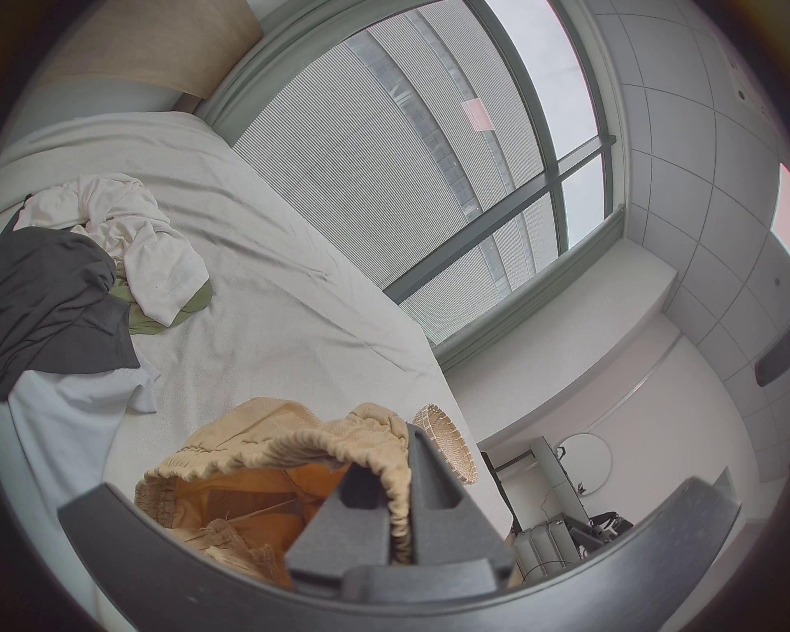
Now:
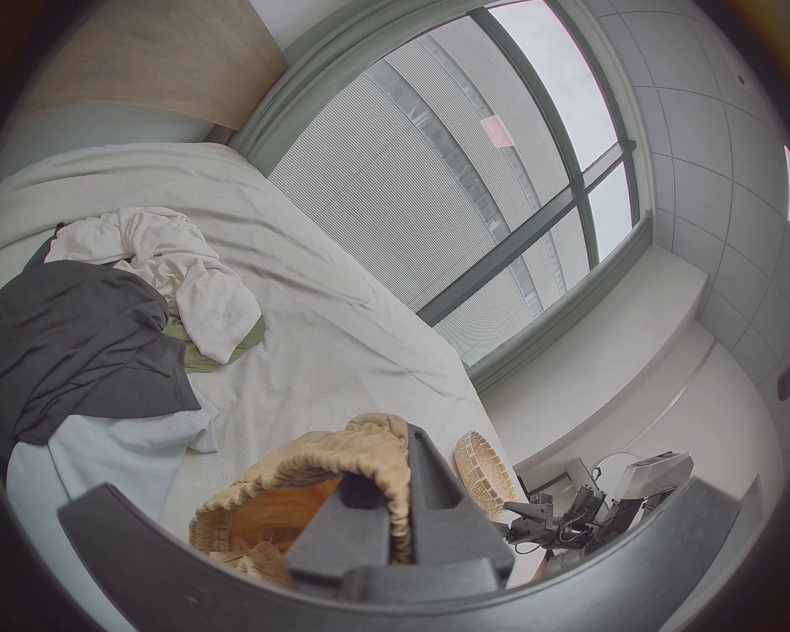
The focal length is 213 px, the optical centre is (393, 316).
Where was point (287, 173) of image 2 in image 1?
[253, 144]
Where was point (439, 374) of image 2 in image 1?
[401, 349]
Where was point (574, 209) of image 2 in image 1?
[546, 195]
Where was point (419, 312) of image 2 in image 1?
[385, 290]
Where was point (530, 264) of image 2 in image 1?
[502, 249]
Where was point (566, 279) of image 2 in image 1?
[536, 266]
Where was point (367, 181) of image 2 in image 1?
[336, 153]
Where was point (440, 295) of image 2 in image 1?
[407, 273]
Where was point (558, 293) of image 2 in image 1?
[527, 278]
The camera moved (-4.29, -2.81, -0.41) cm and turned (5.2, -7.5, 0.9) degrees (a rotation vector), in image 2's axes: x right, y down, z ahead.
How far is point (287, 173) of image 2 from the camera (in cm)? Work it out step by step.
Match in image 1: (253, 144)
Lens distortion: too large to triangulate
Depth by eye ≈ 90.6 cm
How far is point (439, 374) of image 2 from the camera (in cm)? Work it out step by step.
Match in image 1: (401, 349)
Lens distortion: small
Without the rotation = (401, 349) rotated by (-5.2, 7.5, -0.9) degrees = (430, 369)
Disparity in x = 430 - 439 = -9 px, too small to triangulate
Depth by eye ≈ 93.4 cm
